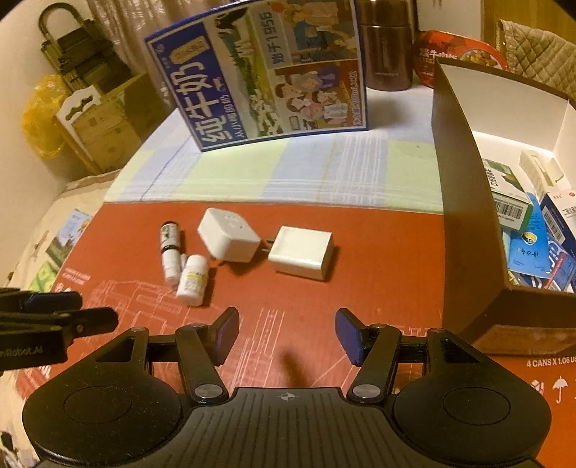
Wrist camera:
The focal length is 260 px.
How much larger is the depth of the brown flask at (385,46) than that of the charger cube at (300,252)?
12.3 centimetres
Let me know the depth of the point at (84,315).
13.6 centimetres
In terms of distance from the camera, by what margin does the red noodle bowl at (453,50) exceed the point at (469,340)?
18.5 centimetres
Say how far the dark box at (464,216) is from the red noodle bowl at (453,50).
42.7 centimetres
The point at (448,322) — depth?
17.8 centimetres
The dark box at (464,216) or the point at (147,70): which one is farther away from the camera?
the point at (147,70)
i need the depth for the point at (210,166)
39.5 centimetres
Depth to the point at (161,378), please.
21.4 centimetres
